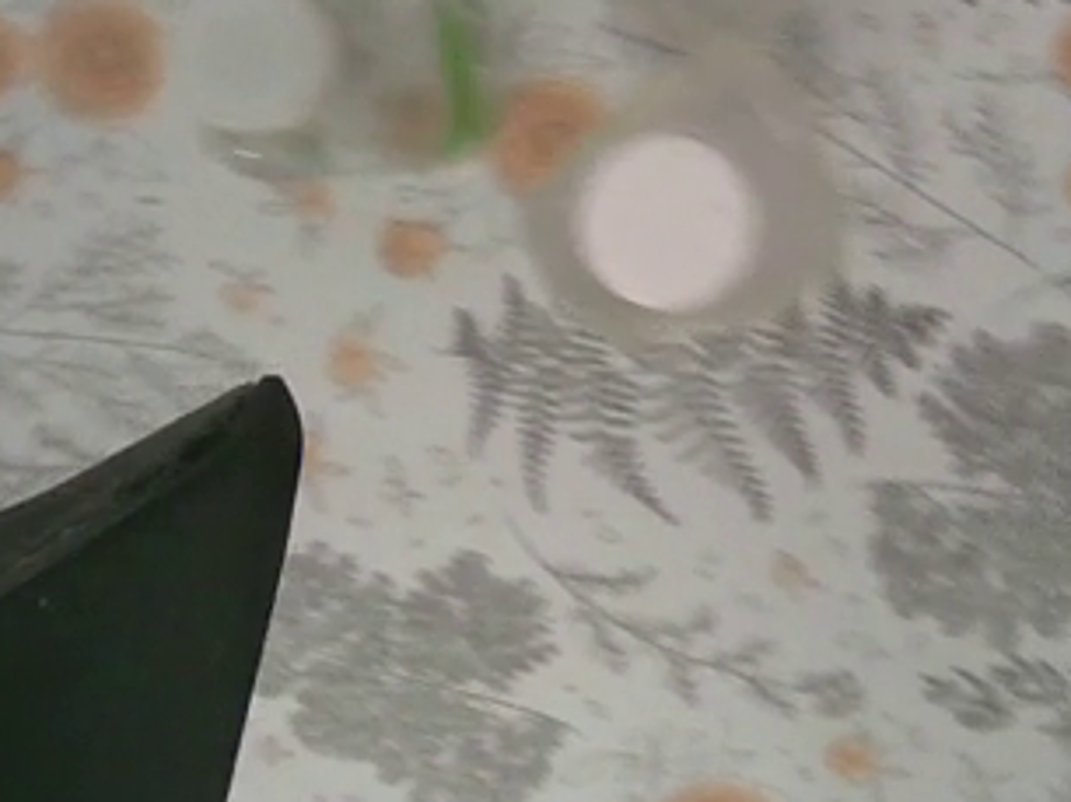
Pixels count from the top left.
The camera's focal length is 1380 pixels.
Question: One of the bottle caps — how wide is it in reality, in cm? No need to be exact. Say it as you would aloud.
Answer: three centimetres

